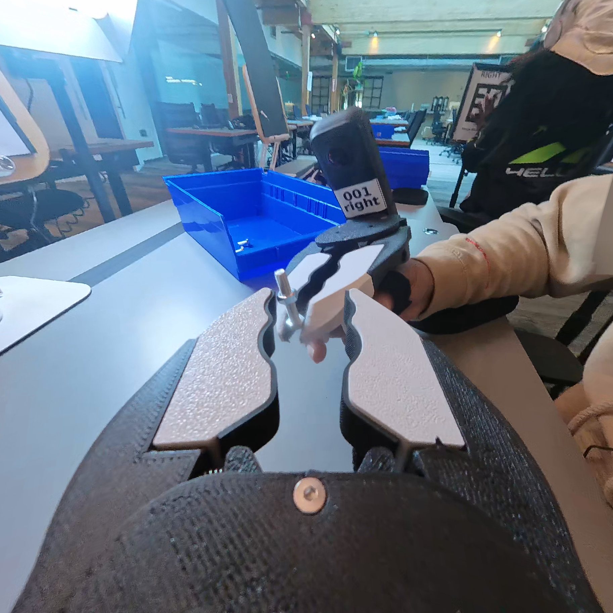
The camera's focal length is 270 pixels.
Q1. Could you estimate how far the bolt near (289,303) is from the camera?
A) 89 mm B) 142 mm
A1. B

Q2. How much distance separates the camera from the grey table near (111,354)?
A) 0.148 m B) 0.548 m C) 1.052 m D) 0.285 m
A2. D

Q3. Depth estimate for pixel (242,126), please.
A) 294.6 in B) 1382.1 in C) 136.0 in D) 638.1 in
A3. C

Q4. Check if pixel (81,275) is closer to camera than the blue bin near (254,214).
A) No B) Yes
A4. B

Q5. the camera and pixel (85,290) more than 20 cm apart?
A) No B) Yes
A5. B

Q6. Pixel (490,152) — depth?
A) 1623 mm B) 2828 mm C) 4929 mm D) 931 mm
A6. D

